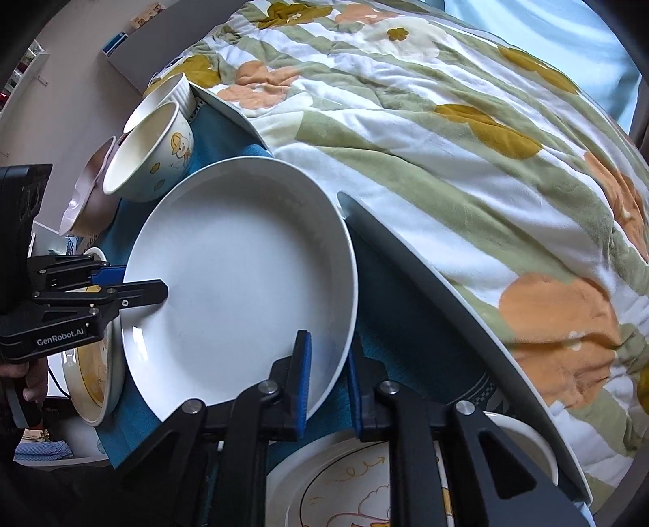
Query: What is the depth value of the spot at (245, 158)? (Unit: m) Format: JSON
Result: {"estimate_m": 0.139}
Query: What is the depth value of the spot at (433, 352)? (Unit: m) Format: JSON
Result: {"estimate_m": 0.110}
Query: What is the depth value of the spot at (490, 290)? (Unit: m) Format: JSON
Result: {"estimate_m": 0.276}
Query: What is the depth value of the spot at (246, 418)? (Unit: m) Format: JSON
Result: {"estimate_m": 0.062}
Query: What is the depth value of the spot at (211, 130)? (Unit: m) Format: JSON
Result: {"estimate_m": 0.207}
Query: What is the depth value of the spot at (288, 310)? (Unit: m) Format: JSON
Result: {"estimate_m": 0.134}
